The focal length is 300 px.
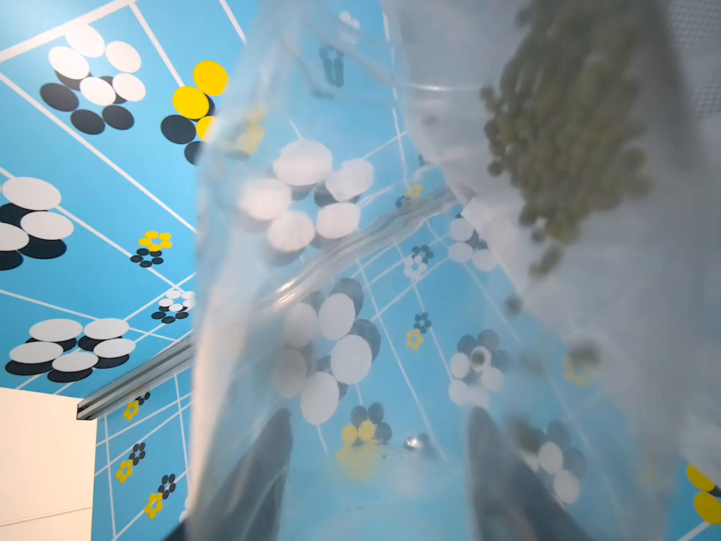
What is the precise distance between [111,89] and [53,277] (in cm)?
27.1

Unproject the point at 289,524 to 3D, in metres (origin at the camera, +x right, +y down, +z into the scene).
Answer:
(-0.013, 0.044, 0.060)

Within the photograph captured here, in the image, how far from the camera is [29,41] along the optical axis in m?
0.256

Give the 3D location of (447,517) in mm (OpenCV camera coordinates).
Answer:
(19, 48, 65)

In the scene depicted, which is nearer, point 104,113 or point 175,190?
point 104,113

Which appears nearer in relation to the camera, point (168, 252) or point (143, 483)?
point (168, 252)

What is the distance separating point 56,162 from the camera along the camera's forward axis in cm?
33.0

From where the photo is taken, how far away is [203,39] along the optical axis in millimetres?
300

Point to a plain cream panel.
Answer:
[6, 459]

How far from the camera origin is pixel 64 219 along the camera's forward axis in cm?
37.7

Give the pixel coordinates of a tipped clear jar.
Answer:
(325, 304)

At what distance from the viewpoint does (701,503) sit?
0.334 meters

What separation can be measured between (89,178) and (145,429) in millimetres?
466

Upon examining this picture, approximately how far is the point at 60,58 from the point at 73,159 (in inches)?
3.88

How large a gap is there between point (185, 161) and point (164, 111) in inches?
2.34

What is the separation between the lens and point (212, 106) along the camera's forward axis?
1.144ft

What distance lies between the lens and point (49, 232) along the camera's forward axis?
1.250 feet

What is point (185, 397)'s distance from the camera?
2.017 ft
